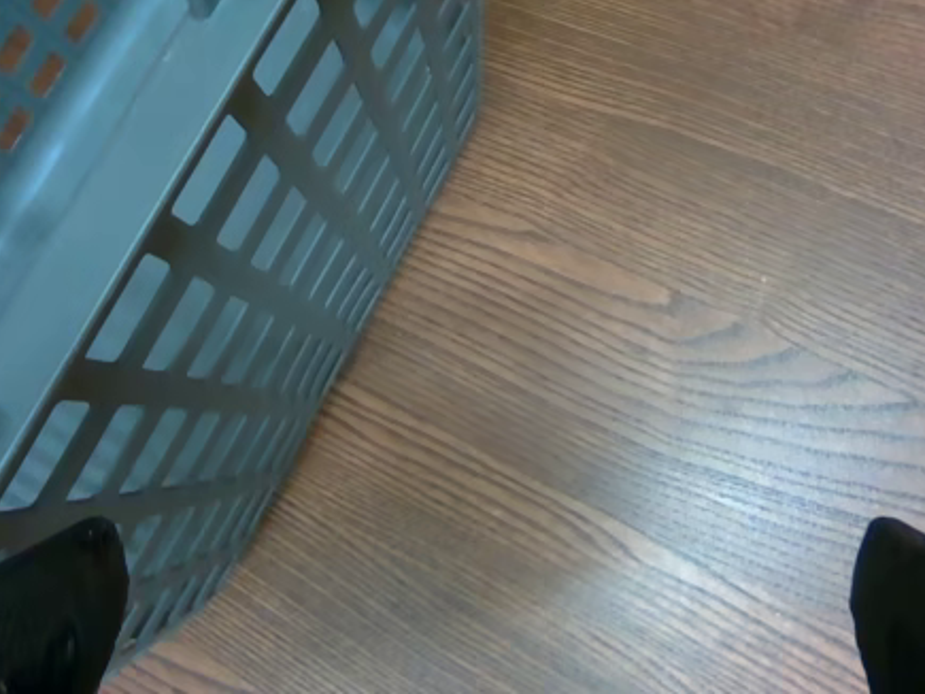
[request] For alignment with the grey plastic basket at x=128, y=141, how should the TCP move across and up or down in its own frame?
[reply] left: 6.5 centimetres, up: 4.4 centimetres
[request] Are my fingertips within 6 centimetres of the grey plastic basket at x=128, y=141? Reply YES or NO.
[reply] NO
